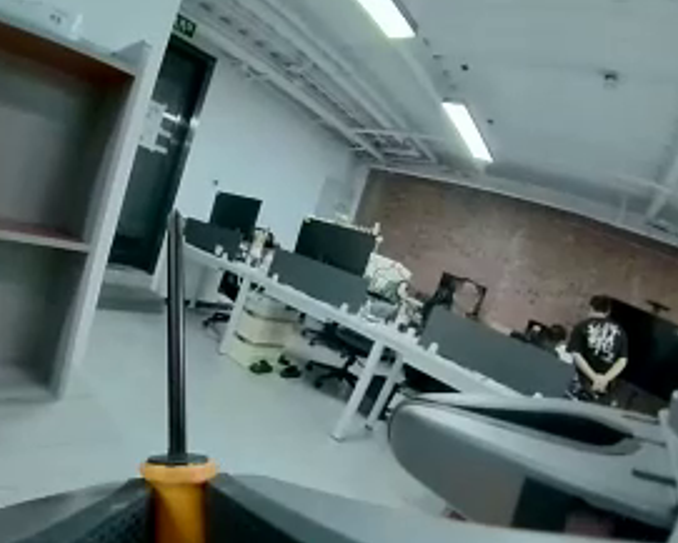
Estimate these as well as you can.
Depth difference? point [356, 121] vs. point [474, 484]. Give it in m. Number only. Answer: 4.704
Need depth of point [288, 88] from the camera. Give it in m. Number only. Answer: 3.990
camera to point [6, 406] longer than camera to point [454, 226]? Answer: no
